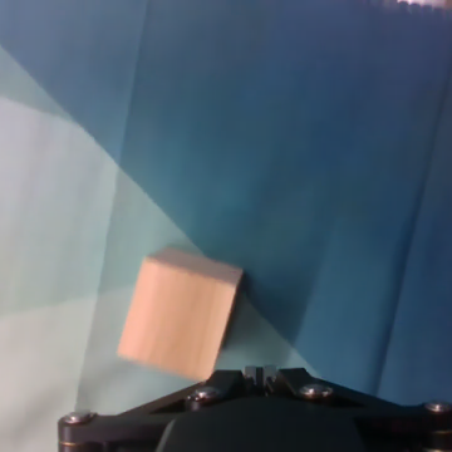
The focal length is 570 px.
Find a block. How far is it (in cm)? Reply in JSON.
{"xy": [186, 286], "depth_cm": 33.2}
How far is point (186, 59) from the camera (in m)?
0.38
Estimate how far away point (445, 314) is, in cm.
38.6
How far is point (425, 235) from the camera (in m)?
0.38
